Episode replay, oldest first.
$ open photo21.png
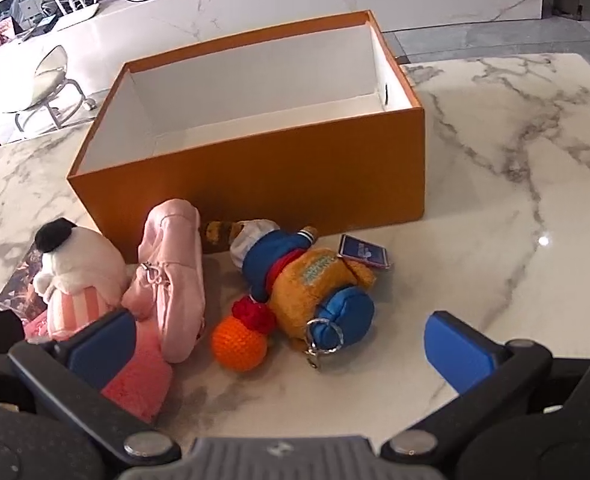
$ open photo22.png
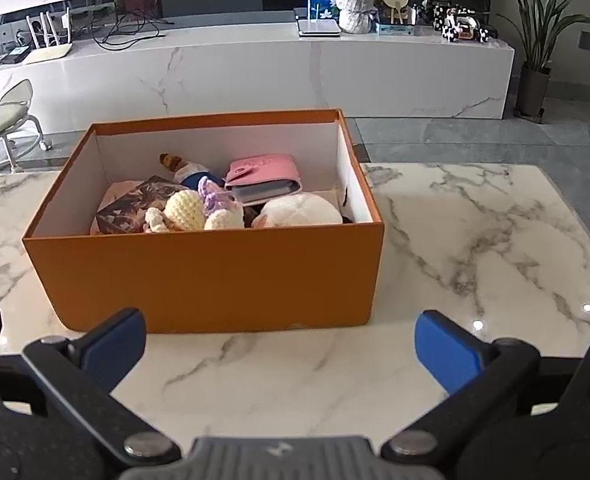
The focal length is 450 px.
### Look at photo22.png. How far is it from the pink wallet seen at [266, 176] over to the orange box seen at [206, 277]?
About 14.1cm.

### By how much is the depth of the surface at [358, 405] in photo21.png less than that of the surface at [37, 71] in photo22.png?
110.4cm.

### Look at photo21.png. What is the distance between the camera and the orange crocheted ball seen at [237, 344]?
About 31.0cm.

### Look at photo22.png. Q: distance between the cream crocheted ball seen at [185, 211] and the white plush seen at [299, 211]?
About 10.9cm.

